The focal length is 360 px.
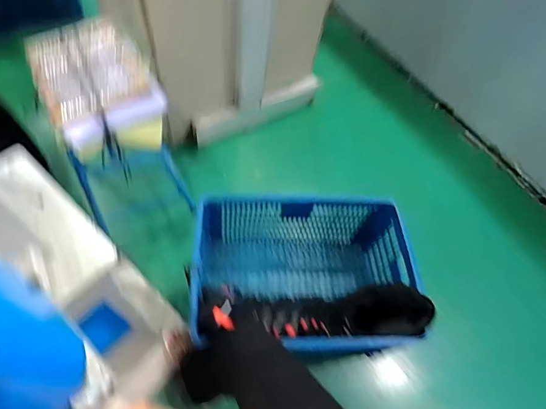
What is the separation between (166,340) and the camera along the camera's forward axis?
1013 millimetres

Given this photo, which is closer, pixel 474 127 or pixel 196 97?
pixel 196 97

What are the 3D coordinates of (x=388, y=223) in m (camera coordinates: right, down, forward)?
(0.342, 0.058, 1.098)

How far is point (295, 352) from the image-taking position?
93.8cm

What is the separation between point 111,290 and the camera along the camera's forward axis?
1027 millimetres

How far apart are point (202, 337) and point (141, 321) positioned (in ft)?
0.928

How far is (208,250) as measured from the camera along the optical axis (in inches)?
46.05

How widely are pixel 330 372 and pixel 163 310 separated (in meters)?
0.572

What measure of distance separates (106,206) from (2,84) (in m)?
0.972

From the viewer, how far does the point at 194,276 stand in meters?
0.913

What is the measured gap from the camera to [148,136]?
887 mm

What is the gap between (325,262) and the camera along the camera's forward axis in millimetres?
1283

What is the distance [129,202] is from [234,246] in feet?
1.458

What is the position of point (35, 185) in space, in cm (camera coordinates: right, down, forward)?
(-38.8, -3.2, 55.4)

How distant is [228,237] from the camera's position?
4.081 ft

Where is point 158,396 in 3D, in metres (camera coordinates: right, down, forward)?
(-0.317, 0.531, 0.963)

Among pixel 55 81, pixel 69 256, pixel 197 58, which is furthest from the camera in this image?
pixel 197 58

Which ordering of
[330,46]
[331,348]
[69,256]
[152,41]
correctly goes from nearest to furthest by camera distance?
1. [69,256]
2. [331,348]
3. [152,41]
4. [330,46]

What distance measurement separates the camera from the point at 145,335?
3.303 ft

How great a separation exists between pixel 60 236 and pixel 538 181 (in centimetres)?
137.5

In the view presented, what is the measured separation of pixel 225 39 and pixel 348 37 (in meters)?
0.872

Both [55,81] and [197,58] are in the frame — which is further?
[197,58]

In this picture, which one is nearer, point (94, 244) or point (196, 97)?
point (94, 244)
